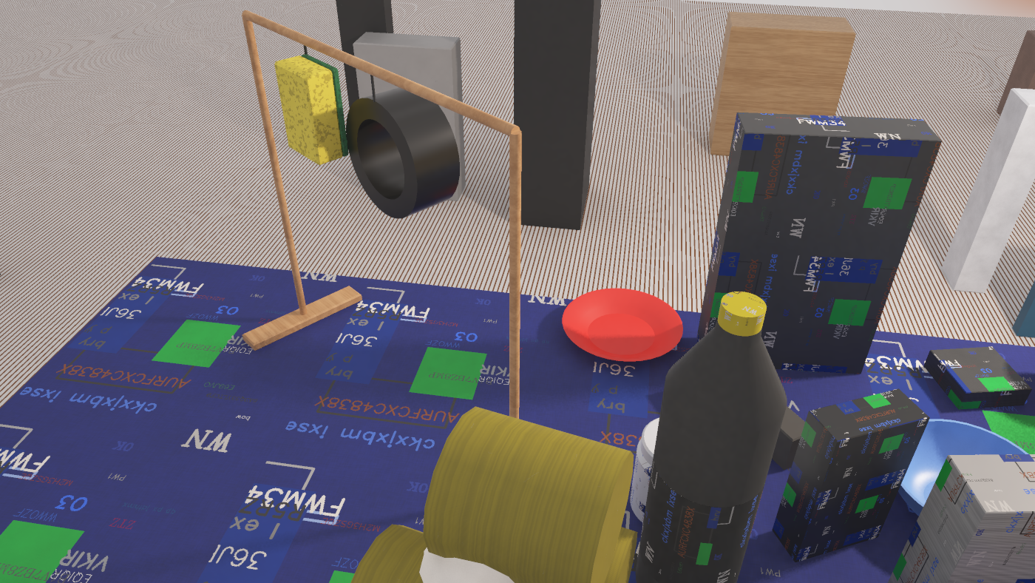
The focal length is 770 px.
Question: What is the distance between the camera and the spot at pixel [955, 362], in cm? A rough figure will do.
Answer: approximately 91 cm

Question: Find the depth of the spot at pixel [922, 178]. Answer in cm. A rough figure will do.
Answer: approximately 78 cm

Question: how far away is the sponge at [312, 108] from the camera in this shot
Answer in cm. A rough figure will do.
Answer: approximately 70 cm

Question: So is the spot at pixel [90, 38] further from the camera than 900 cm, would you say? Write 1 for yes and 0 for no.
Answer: 0

